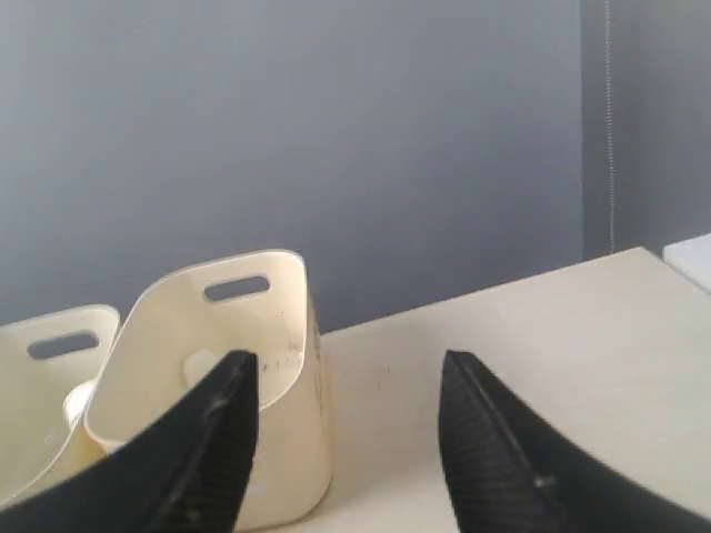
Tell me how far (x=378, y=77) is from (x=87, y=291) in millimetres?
602

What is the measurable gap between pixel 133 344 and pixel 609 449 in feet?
1.426

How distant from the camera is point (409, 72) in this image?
0.844 metres

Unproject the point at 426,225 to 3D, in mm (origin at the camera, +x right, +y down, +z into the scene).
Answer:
(129, -31, 975)

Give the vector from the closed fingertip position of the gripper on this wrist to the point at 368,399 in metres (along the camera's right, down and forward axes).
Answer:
(0.016, 0.132, 0.454)

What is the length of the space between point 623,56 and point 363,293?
22.42 inches

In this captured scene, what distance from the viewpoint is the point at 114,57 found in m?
0.766

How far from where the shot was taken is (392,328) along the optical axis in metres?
0.666

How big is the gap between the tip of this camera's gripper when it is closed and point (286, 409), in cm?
30.7

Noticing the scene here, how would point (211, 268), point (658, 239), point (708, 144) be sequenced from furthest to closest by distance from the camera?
point (658, 239) > point (708, 144) > point (211, 268)

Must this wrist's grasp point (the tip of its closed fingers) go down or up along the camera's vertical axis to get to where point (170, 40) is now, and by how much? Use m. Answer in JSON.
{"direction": "up", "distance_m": 0.314}

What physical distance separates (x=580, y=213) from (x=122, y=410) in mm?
846

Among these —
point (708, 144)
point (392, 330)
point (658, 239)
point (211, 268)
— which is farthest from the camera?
point (658, 239)

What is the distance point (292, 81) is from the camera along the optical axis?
82.1 centimetres

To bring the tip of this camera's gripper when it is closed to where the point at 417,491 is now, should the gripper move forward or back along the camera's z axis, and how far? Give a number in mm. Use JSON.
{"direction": "forward", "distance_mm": 350}

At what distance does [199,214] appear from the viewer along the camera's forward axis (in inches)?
35.34

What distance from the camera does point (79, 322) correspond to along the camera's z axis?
0.574 meters

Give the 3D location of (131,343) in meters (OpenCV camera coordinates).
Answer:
(-0.209, 0.095, 0.519)

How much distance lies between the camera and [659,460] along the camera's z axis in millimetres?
449

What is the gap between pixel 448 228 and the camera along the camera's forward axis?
985 millimetres

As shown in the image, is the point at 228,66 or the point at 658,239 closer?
the point at 228,66

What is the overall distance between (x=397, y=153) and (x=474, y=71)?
17.4cm

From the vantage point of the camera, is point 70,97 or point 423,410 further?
point 70,97

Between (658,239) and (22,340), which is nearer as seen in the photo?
(22,340)

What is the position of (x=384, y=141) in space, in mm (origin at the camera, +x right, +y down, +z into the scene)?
(51, -166, 890)

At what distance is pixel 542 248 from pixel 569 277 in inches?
14.47

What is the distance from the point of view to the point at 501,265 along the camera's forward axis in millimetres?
1038
